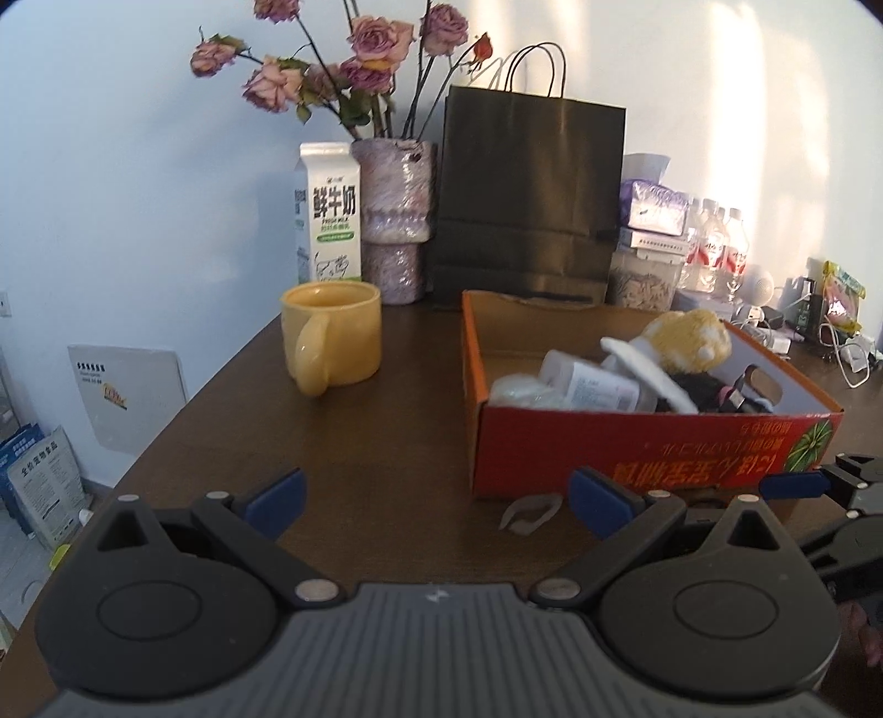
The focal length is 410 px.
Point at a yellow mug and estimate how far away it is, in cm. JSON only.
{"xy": [330, 337], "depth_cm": 34.1}
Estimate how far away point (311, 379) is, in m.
0.313
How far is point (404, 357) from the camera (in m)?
0.438
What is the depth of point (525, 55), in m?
0.515
